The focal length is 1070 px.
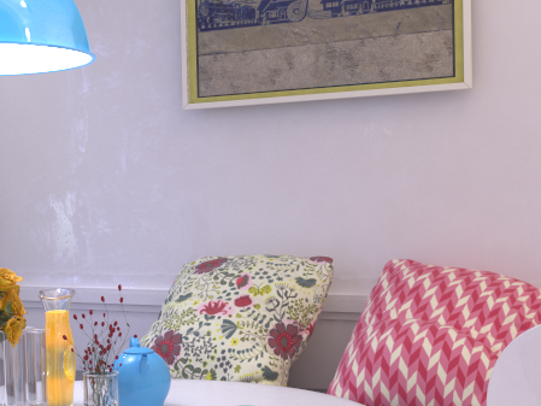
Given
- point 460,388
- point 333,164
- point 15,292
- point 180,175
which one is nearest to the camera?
point 15,292

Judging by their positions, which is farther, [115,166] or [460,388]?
[115,166]

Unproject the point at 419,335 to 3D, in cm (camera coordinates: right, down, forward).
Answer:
(39, 35, 288)

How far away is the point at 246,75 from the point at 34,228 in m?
1.07

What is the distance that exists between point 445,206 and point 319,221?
410 millimetres

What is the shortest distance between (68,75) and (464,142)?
1.49 m

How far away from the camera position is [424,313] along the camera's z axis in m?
2.98

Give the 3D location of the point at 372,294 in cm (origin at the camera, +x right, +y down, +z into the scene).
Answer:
(30, 27, 317)

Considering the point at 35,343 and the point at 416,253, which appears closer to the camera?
the point at 35,343

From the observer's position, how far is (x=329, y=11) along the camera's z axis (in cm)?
340

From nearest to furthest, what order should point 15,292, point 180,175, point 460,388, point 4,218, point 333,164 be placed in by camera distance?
point 15,292 → point 460,388 → point 333,164 → point 180,175 → point 4,218

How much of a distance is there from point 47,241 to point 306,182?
1077 millimetres

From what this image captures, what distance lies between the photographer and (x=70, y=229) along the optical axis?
3917mm

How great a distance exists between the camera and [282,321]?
3195 millimetres

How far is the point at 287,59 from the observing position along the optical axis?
347cm

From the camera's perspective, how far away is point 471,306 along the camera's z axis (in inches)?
117

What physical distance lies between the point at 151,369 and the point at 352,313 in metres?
1.27

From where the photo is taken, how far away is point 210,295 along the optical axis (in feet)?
10.7

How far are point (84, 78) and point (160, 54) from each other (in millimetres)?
332

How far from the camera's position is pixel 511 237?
323cm

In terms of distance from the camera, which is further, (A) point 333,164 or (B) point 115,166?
(B) point 115,166

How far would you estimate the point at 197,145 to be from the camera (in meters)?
3.68

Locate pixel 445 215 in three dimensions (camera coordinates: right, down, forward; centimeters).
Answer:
(53, 4, 332)
